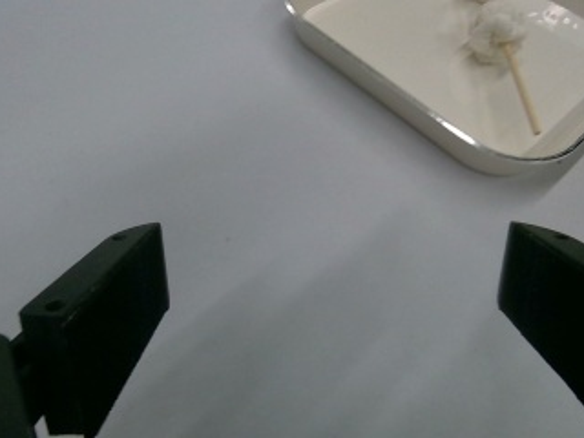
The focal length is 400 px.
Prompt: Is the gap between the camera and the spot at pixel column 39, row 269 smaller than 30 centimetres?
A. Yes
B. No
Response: A

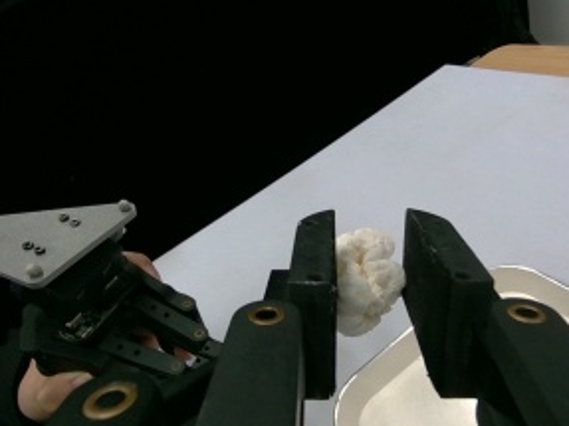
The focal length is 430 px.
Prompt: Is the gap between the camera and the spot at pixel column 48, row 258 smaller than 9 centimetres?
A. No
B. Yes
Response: A

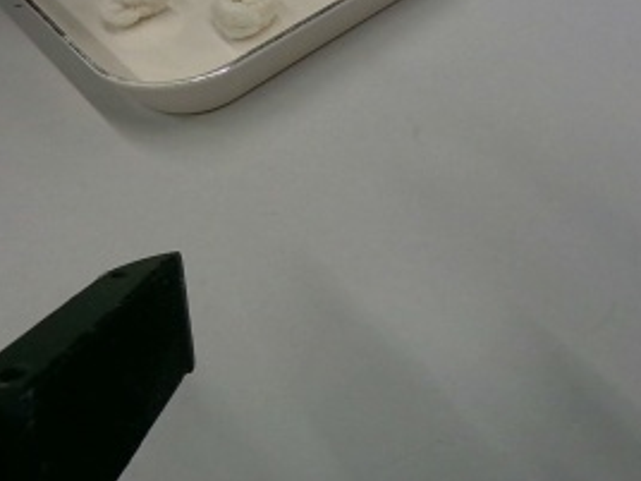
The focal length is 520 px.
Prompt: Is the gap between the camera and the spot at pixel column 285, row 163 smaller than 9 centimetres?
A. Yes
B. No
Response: B

